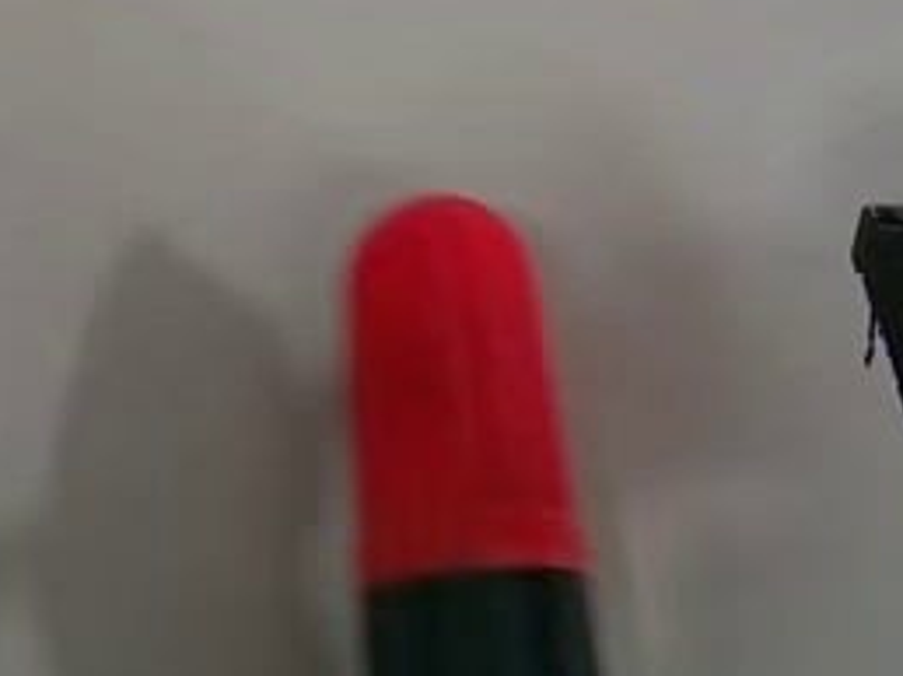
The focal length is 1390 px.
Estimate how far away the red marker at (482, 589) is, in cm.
9.6
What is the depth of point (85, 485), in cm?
11.3
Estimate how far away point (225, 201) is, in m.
0.123
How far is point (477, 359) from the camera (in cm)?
10.5
